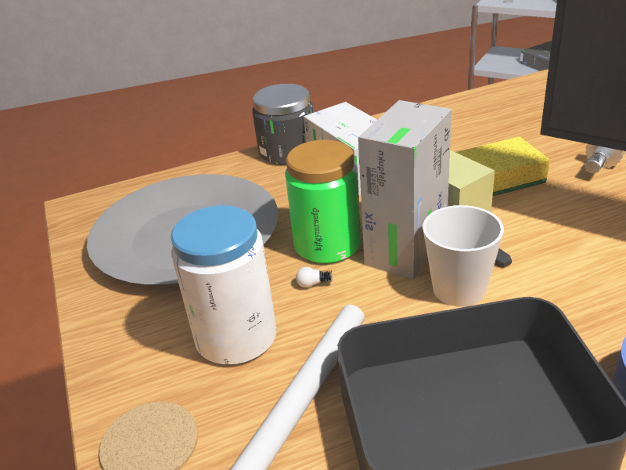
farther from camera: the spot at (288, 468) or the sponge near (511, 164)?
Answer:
The sponge near (511, 164)
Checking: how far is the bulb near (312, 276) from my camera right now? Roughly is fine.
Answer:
Roughly 73 cm
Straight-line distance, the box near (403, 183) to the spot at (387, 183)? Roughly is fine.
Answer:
Roughly 2 cm
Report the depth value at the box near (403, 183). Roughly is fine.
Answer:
Roughly 67 cm
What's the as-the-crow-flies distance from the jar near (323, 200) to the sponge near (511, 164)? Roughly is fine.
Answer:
Roughly 28 cm
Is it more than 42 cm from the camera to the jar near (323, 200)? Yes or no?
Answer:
Yes
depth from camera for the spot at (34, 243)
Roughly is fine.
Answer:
Roughly 238 cm
